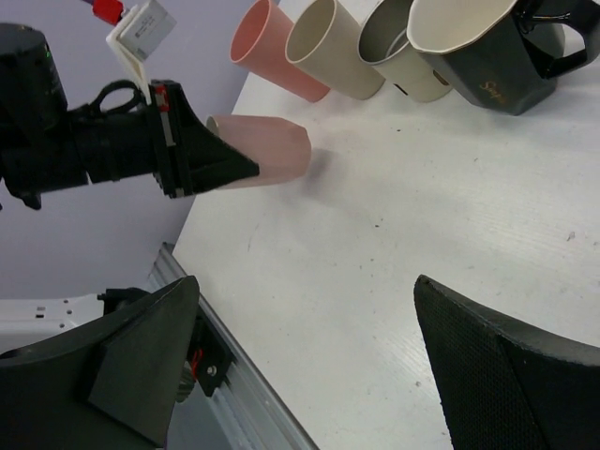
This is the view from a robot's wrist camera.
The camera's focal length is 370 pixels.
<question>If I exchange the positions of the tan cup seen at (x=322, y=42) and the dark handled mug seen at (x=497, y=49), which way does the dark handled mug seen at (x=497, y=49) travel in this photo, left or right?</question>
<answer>left</answer>
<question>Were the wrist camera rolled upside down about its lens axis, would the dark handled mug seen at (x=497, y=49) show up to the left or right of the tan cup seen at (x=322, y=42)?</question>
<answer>left</answer>
